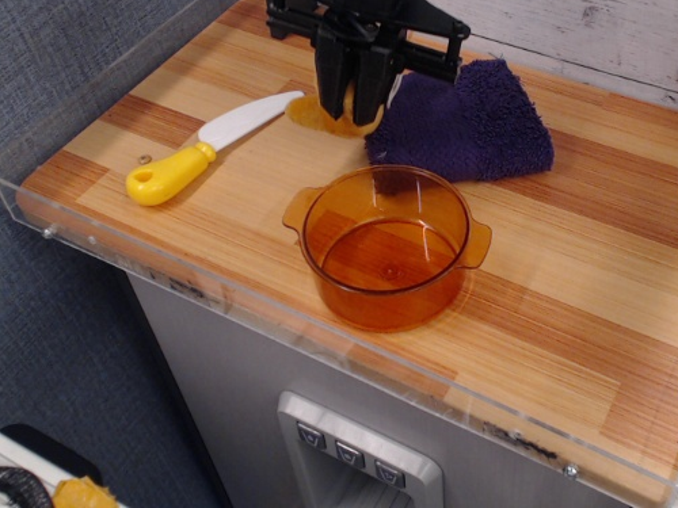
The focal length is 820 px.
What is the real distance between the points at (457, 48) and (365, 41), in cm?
4.6
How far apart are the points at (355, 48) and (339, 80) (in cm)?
2.1
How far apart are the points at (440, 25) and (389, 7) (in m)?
0.025
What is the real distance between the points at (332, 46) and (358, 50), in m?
0.015
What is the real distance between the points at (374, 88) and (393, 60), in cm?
2.1
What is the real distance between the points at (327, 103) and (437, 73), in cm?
6.1
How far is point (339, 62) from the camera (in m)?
0.407
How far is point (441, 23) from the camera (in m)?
0.387
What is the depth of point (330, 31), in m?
0.395
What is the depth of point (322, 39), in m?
0.397
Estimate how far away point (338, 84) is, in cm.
41.8
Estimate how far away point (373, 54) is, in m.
0.394
